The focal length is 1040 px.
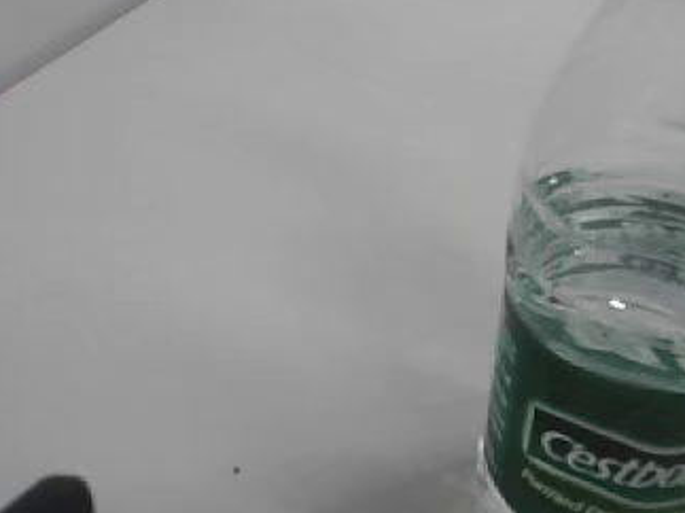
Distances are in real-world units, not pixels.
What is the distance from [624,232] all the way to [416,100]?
0.255 metres

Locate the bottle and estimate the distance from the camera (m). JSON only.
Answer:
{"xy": [658, 302], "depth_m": 0.197}

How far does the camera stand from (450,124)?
431 mm

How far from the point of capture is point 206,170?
40.2 centimetres

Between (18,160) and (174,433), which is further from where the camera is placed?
(18,160)

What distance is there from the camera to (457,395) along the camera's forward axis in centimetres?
31.2

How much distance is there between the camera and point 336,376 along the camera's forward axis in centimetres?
31.8

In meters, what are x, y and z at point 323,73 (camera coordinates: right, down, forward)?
(-0.008, -0.081, 0.462)

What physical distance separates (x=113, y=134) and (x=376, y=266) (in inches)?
5.15

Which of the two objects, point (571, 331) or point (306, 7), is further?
point (306, 7)

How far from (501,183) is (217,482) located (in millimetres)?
171

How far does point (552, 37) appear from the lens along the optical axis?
49.1cm

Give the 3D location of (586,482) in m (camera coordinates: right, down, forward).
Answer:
(0.052, 0.048, 0.220)

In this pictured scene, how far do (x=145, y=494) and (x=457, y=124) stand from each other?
21.4 cm

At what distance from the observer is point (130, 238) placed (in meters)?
0.370

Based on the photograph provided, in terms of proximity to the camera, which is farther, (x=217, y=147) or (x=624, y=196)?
(x=217, y=147)

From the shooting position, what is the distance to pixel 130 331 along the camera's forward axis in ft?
1.094

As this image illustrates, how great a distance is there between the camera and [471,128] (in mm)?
428
